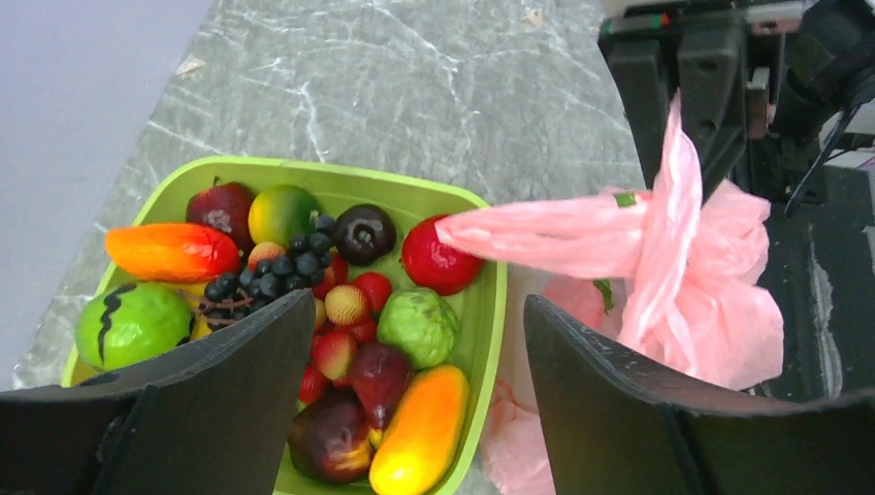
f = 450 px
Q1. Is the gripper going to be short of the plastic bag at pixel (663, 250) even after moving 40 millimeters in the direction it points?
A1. yep

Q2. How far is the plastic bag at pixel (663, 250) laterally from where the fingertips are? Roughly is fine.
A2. right: 117 millimeters

